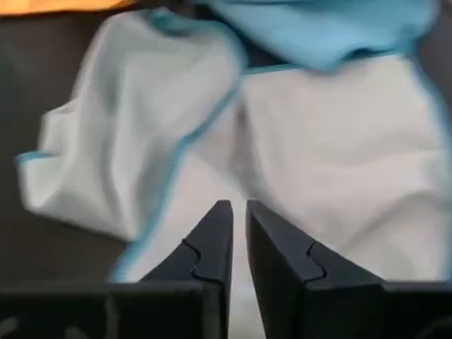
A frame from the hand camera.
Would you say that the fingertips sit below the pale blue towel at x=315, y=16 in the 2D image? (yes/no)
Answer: Yes
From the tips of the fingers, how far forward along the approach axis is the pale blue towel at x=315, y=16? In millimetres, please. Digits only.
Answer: 206
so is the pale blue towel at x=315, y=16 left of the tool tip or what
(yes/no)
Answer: No
